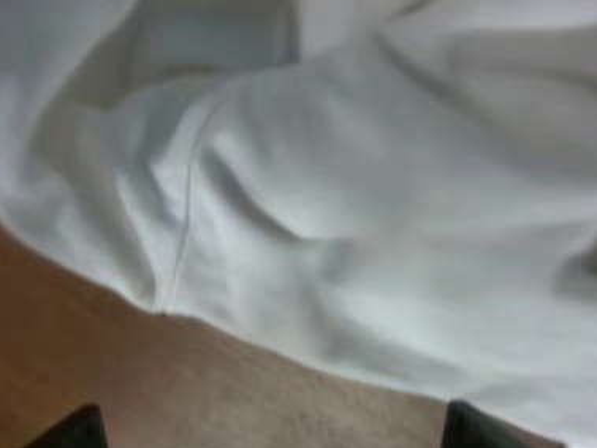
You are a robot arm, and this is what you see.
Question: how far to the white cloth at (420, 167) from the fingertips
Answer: around 0.081 meters

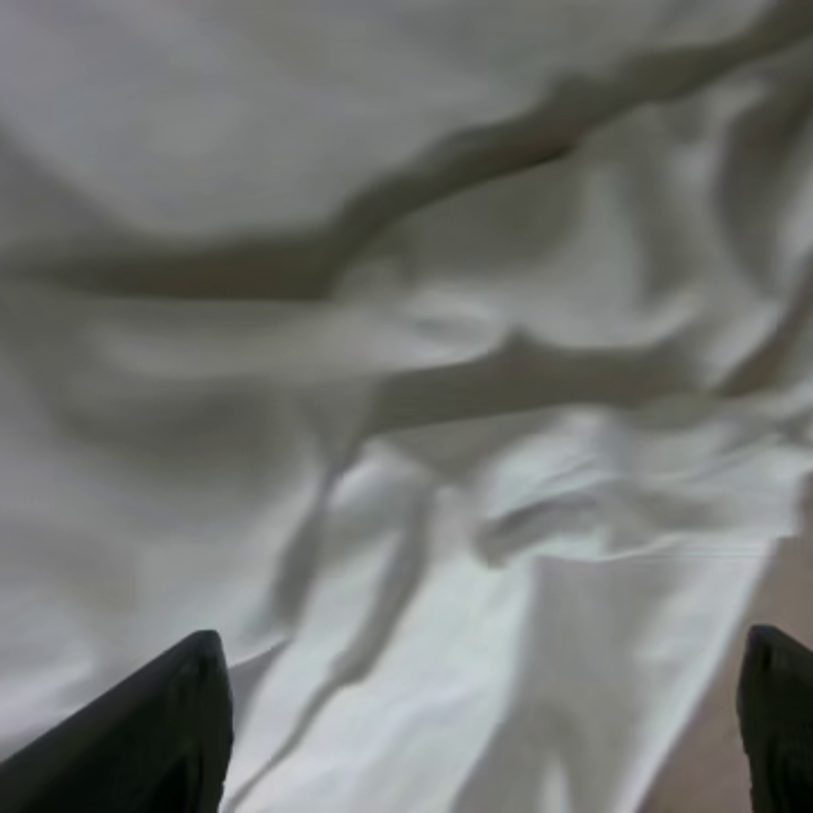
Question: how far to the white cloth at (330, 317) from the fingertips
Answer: around 0.060 meters

